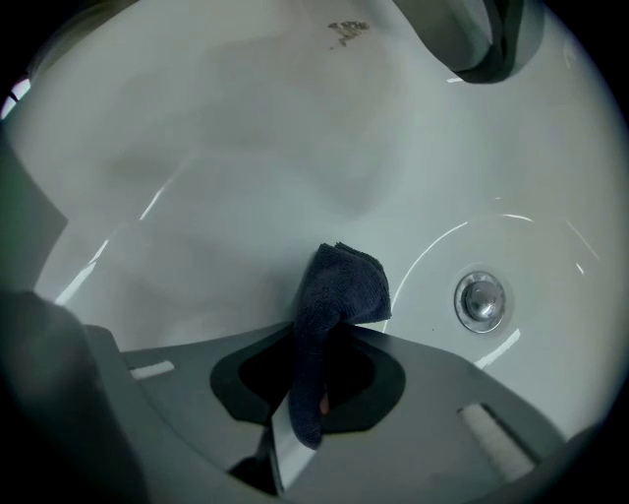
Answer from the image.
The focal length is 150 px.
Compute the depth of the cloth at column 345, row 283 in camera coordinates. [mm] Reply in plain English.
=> The cloth at column 345, row 283 lies at roughly 95 millimetres from the camera.
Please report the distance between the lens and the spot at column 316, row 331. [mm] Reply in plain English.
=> Relative to the camera, the spot at column 316, row 331 sits at a depth of 85 millimetres.
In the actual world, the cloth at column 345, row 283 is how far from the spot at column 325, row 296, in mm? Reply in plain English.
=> The cloth at column 345, row 283 and the spot at column 325, row 296 sit about 15 millimetres from each other.
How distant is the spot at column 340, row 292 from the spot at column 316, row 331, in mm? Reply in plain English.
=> The spot at column 340, row 292 lies at a distance from the spot at column 316, row 331 of about 28 millimetres.
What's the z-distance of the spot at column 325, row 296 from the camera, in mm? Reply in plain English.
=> The camera sees the spot at column 325, row 296 at a depth of 92 millimetres.
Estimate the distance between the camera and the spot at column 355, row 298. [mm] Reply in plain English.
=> The spot at column 355, row 298 sits 94 millimetres from the camera.
